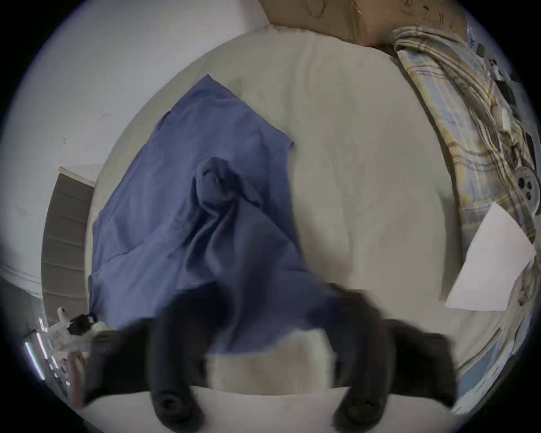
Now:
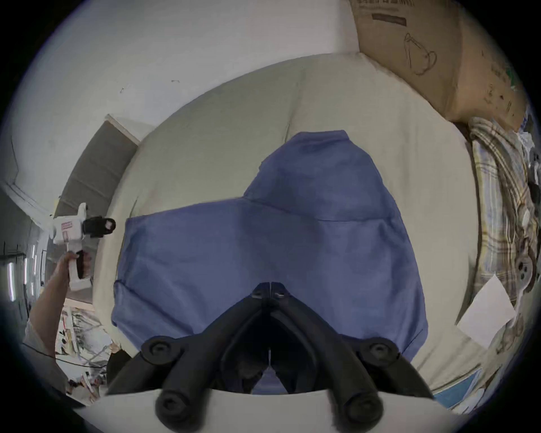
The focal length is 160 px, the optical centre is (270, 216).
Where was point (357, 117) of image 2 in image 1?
[240, 80]
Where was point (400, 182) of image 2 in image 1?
[283, 121]
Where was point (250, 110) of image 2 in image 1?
[156, 120]
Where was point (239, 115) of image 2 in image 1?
[149, 128]
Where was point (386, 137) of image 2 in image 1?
[269, 83]
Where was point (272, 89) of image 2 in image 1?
[177, 91]
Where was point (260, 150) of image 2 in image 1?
hidden
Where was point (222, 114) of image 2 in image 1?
[140, 133]
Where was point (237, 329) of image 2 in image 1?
on the gripper
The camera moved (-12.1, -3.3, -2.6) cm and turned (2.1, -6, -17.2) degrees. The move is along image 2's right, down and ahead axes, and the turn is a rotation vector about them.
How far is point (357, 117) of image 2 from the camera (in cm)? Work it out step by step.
Same point in image 1: (240, 80)
Lens distortion: too large to triangulate
Depth ≈ 22.9 cm
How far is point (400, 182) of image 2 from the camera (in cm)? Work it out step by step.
Same point in image 1: (283, 121)
Lens distortion: too large to triangulate
Depth ≈ 16.5 cm
